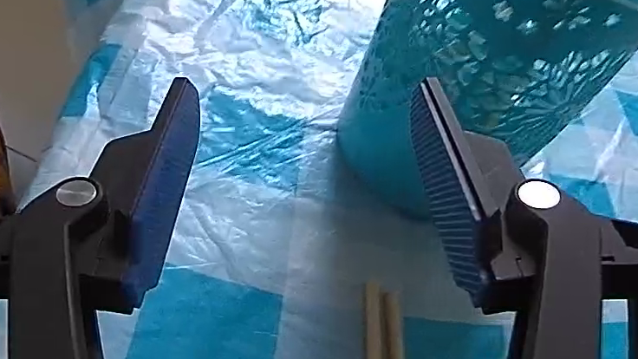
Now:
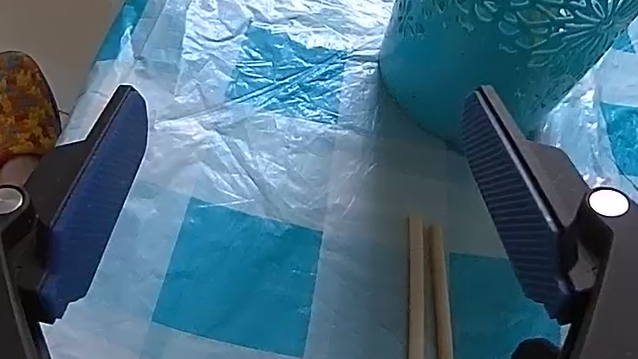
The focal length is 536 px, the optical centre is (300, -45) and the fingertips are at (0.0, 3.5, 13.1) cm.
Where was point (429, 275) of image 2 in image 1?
[385, 337]
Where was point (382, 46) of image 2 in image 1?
[341, 116]
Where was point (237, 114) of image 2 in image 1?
[200, 178]
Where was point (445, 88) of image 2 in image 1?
[402, 161]
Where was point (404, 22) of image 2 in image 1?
[366, 97]
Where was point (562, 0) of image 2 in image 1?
[523, 89]
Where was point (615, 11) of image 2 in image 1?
[572, 99]
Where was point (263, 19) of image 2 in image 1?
[226, 84]
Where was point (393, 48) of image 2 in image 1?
[352, 119]
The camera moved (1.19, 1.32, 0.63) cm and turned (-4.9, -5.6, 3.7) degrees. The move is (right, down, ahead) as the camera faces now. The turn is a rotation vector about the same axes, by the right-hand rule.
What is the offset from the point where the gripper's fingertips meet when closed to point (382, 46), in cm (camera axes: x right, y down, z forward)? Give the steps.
In image 1: (341, 116)
Lens distortion: small
Without the rotation = (341, 116) rotated by (4.9, 5.6, -3.7) degrees = (402, 64)
Parallax in x = 402 − 382 = 20 px
Pixels from centre = 402 − 300 = 102 px
Depth = (focal length × move right − pixels from centre × move ahead) / parallax = (536 × 1.19 − 102 × 0.63) / 20 = (637.84 − 64.26) / 20 = 573.58 / 20 = 28.7 cm
Right of the camera = (x − centre x) × depth / focal length = (382 − 300) × 28.7 / 536 = 4.4 cm
Down from the camera = (y − centre y) × depth / focal length = (46 − (-45)) × 28.7 / 536 = 4.9 cm
Offset = (right, down, depth) − fingertips = (4.4, 4.9, 28.7) − (0.0, 3.5, 13.1) = (4.4, 1.4, 15.6) cm
Would closing now pinch that exact spot? no
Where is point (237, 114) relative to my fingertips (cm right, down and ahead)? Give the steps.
In image 1: (200, 178)
Lens distortion: too large to triangulate
Depth by eye ≈ 23.5 cm
Right of the camera ≈ -2.9 cm
Down from the camera ≈ 7.2 cm
Offset = (right, down, depth) − fingertips = (-2.9, 7.2, 23.5) − (0.0, 3.5, 13.1) = (-2.9, 3.7, 10.4) cm
Would closing now pinch that exact spot? no
